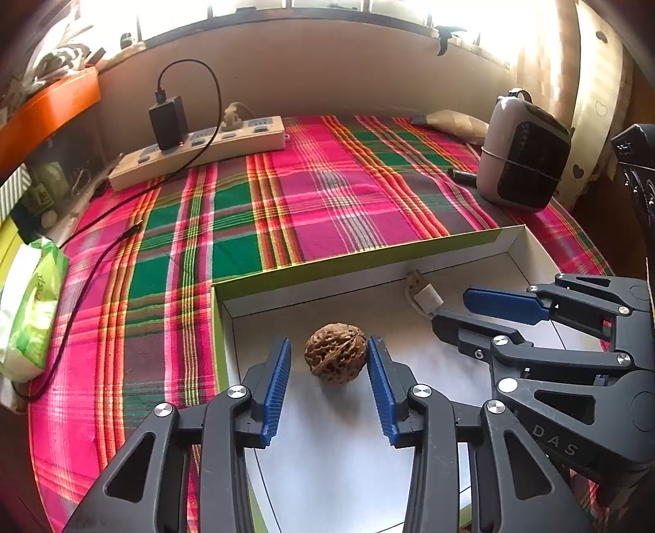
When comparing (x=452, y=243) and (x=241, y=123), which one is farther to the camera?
(x=241, y=123)

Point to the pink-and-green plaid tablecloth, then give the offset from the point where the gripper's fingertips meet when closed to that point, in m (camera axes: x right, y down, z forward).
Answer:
(286, 197), offset (-0.036, -0.107, 0.089)

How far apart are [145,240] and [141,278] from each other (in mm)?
47

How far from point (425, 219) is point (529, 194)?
0.496 feet

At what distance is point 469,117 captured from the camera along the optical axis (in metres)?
0.342

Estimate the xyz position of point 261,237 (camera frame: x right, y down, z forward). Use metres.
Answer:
(-0.050, -0.030, 0.187)

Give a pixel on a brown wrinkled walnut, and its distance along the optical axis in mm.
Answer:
(336, 359), 109 mm

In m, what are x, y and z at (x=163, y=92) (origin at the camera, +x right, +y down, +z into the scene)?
(-0.209, -0.236, 0.207)

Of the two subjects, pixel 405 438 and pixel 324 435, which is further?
pixel 324 435

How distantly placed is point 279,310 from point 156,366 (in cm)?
8.9

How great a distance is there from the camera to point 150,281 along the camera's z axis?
0.159 metres

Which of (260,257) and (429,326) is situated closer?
(429,326)

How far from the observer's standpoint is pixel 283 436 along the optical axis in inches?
4.17

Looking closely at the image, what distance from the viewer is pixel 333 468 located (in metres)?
0.097

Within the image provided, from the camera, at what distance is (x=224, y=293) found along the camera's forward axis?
0.410ft

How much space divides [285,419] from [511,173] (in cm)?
29.4

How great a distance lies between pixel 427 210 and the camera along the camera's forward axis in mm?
220

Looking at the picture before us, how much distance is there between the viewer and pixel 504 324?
0.147 m

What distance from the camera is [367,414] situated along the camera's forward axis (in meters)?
0.115
